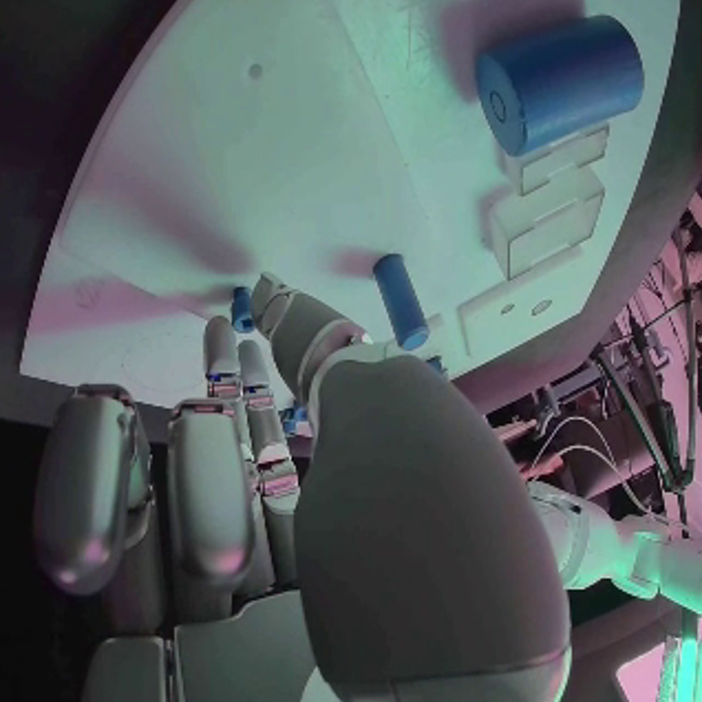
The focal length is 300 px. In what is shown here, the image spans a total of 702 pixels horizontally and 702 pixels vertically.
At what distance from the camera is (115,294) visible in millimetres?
118

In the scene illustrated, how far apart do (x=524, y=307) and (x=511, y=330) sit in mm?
39

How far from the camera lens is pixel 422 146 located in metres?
0.118

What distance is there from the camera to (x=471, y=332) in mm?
267

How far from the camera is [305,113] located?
0.094m

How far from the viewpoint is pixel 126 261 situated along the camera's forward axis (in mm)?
103

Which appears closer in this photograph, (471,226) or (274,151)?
(274,151)

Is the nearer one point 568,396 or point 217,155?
point 217,155

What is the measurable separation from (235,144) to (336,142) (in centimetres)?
3.7

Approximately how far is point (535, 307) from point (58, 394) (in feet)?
1.345

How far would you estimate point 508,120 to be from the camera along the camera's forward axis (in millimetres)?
91

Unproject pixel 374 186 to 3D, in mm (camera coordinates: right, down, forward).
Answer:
(11, -59, 127)

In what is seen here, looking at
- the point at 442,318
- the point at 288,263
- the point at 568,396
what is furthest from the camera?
the point at 568,396

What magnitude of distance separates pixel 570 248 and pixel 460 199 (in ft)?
0.439

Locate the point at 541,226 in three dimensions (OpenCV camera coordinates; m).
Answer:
(0.112, -0.062, 0.153)

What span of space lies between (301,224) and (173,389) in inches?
5.89

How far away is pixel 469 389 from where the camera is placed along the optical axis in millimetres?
451

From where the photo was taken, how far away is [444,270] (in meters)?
0.190

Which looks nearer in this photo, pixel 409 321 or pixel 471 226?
pixel 409 321

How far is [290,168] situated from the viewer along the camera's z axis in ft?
0.354

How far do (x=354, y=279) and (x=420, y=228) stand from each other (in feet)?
0.142

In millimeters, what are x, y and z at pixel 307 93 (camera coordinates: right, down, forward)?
(-13, -71, 88)

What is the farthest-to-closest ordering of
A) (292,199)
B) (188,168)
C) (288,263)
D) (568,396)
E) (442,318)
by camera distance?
(568,396) > (442,318) > (288,263) > (292,199) > (188,168)
